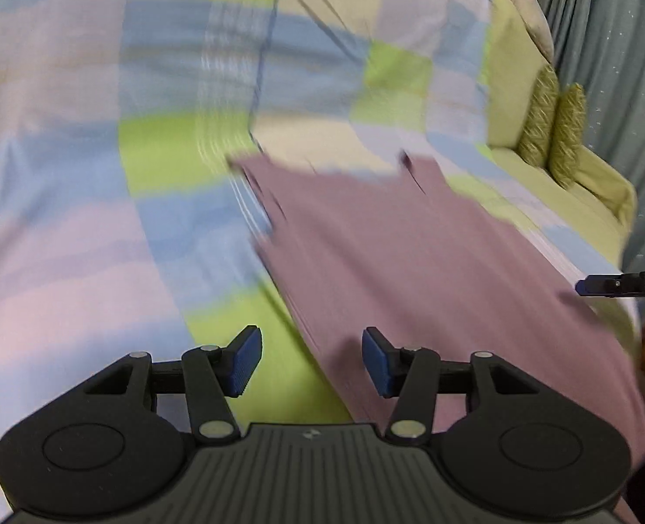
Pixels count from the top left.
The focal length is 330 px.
How far from the camera would you say point (261, 258) is?
Approx. 0.234 m.

Give me the depth of point (513, 353).
Approx. 0.216 m.

Point (173, 352) and point (121, 195): how much farther off is the second one?
Approx. 0.093 m.

What depth would a depth sensor at the camera report for point (387, 129)?
Approx. 0.524 m.

How far does the camera sit from point (487, 334)?
Approx. 0.222 m.

the camera and point (229, 93) less than 0.21 m apart? Reply YES or NO.
NO.

